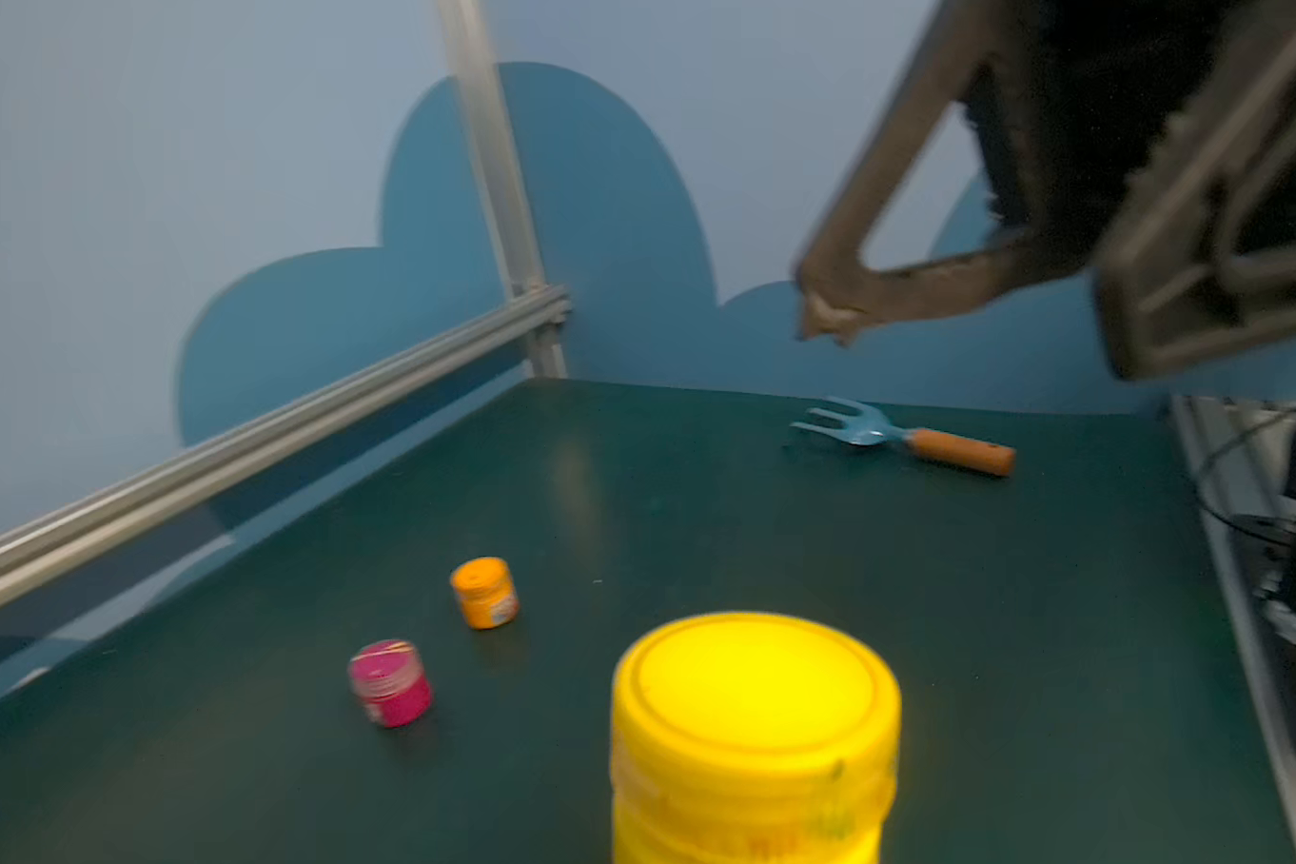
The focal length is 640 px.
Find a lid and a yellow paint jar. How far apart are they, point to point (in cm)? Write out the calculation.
Lid: at (754, 697), depth ≈ 6.7 cm
Yellow paint jar: at (754, 815), depth ≈ 6.0 cm
Gap across the image ≈ 0.8 cm
Depth gap = 6.7 - 6.0 = 0.7 cm
Straight-line distance = sqrt(gap across the image^2 + depth gap^2) = sqrt(0.8^2 + 0.7^2) = 1.1 cm
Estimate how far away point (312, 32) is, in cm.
53.4
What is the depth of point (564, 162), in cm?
69.4
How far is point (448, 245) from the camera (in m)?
0.682
